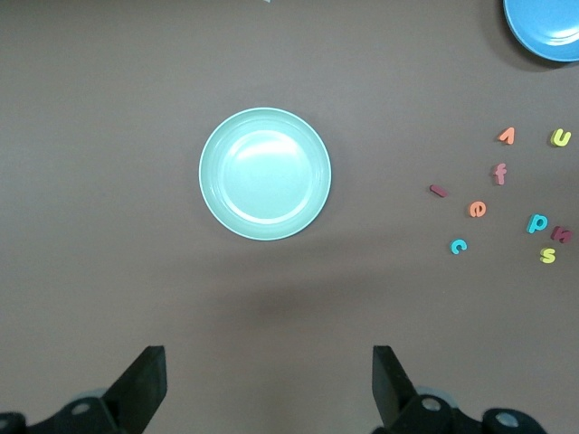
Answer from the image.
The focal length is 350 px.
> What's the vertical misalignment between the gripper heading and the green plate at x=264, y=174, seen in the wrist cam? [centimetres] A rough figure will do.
up 10
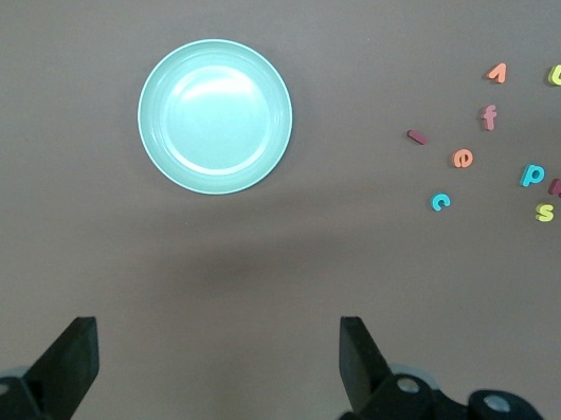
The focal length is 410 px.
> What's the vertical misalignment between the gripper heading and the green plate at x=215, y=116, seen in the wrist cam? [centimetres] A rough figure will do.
up 10
